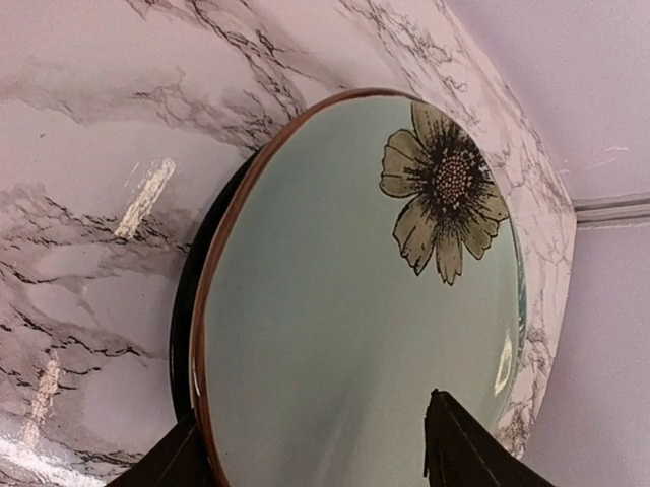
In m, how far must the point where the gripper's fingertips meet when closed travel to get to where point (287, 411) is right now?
0.027

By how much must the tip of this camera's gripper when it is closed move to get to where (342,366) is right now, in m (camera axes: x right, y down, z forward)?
(0.010, -0.001, 0.042)

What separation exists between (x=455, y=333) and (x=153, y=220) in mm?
154

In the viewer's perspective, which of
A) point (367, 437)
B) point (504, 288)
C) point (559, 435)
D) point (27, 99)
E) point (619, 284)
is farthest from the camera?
point (619, 284)

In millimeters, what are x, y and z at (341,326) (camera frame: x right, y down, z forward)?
(10, 34, 136)

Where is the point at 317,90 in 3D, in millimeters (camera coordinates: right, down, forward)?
(0, -77, 168)

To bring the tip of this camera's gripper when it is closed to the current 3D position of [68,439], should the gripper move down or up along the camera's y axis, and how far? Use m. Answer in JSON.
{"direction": "down", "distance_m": 0.025}

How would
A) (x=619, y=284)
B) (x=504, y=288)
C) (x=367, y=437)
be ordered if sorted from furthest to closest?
(x=619, y=284) > (x=504, y=288) > (x=367, y=437)

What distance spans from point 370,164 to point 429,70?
144 millimetres

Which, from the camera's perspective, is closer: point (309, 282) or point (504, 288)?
point (309, 282)

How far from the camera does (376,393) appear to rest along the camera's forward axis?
14.6cm

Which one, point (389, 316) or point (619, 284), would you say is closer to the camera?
point (389, 316)

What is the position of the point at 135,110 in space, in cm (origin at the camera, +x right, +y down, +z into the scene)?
(-7.2, -5.2, 12.0)

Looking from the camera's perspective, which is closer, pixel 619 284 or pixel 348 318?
pixel 348 318

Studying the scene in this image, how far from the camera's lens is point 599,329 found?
1.086ft

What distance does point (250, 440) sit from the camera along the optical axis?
99 mm

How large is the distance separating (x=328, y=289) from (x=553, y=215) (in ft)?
1.130

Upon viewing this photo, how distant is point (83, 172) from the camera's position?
10.9cm

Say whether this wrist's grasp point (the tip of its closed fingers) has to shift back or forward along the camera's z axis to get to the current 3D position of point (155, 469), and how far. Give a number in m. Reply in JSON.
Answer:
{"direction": "back", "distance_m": 0.036}

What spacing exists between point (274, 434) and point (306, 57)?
0.173m

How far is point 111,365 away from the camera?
11.0 centimetres

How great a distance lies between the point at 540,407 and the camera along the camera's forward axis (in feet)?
1.091

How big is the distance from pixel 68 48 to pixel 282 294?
13.3 centimetres

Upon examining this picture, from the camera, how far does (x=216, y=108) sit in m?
0.139

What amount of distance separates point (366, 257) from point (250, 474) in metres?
0.093

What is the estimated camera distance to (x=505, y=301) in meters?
0.187

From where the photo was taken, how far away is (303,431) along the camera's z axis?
0.119 m
